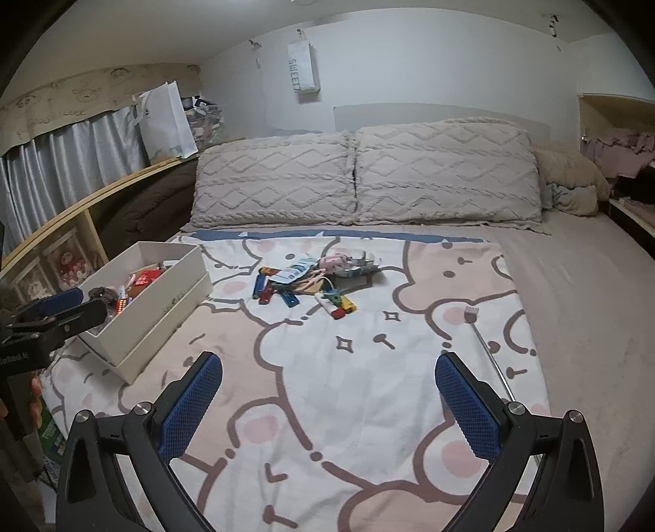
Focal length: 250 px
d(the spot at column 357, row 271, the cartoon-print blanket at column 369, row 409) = 27.6 cm.
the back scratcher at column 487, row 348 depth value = 29.8 cm.
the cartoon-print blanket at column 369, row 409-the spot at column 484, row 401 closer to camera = The spot at column 484, row 401.
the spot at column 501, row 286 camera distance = 38.9 cm.
